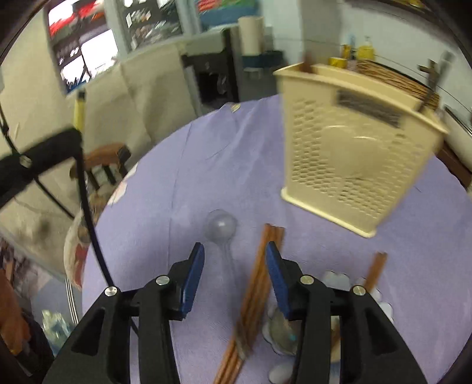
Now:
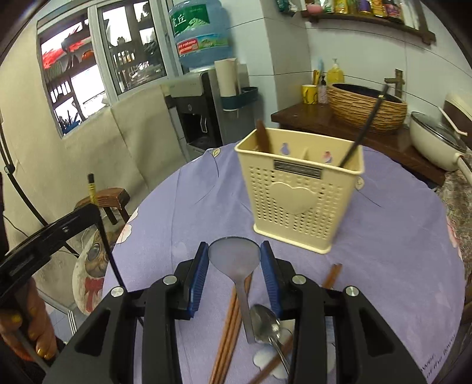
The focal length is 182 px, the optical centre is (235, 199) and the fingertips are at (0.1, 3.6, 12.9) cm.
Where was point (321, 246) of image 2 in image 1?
[367, 227]
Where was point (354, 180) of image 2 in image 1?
[438, 140]
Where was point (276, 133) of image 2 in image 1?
[326, 71]
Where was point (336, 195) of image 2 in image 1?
[412, 157]
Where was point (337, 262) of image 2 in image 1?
[382, 250]
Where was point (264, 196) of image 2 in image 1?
[309, 148]
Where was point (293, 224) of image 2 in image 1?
[341, 193]
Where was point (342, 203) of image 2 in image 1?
[415, 170]
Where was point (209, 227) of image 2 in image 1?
[221, 189]
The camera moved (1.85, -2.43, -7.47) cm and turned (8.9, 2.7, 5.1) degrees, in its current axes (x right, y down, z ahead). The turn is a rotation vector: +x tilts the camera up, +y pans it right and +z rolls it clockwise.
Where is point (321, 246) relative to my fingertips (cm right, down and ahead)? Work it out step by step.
In image 1: (367, 227)
Lens distortion: too large to triangulate
Depth ≈ 24.0 cm
Right of the camera ≈ 12.6 cm
Down from the camera ≈ 6.8 cm
From the fingertips = (right, down, depth) - fingertips = (12.6, 6.8, 24.0) - (0.1, 3.6, 12.9) = (12.5, 3.2, 11.1) cm
Between the fingers? no
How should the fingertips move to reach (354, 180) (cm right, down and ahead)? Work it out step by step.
In image 1: (438, 140)
Lens distortion: too large to triangulate
Depth ≈ 14.5 cm
Right of the camera ≈ 11.3 cm
Down from the camera ≈ -1.8 cm
From the fingertips = (right, down, depth) - fingertips = (11.3, -1.8, 14.5) - (0.1, 3.6, 12.9) = (11.2, -5.4, 1.6) cm
Between the fingers? no
